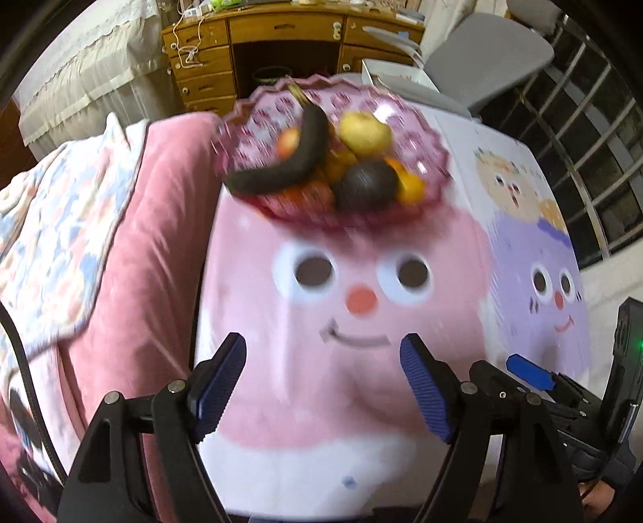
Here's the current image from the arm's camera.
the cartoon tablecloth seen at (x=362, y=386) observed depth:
23 centimetres
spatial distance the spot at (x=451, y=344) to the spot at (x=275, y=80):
147 centimetres
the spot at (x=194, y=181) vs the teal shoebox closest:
not visible
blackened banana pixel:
(x=289, y=165)
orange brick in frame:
0
